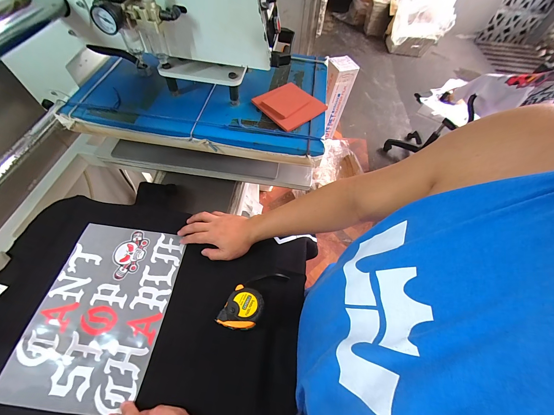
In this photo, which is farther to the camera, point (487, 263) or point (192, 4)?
point (192, 4)

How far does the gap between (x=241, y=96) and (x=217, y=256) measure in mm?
394

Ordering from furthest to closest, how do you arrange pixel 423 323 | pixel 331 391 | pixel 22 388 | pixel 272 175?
1. pixel 272 175
2. pixel 22 388
3. pixel 331 391
4. pixel 423 323

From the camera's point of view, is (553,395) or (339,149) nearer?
(553,395)

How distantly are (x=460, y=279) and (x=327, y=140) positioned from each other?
162.2 cm

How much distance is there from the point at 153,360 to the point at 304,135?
1.706 feet

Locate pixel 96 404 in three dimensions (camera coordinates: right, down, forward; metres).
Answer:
(-0.278, 0.304, 0.365)

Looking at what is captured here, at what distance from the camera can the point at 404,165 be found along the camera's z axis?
316mm

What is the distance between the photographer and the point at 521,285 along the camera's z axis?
14.7 cm

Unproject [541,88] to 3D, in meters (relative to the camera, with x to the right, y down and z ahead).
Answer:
(1.258, -0.567, 1.125)

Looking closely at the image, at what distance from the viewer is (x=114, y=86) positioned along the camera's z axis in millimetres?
586

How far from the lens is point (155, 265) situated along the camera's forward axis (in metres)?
0.481

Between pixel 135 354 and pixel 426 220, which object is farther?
pixel 135 354

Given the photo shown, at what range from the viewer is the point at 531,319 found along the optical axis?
138mm

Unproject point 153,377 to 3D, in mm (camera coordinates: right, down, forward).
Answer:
(-202, 279, 387)

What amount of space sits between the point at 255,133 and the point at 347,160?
55.14 inches

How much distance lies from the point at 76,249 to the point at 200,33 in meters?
0.502

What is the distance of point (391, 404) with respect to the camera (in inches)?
7.50

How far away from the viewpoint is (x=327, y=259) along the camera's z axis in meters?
1.408

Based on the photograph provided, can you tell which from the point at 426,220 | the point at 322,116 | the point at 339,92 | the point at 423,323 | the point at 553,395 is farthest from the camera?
the point at 339,92

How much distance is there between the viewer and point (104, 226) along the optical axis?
1.682ft

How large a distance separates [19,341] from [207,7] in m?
0.663

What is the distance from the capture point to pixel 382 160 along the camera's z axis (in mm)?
1935
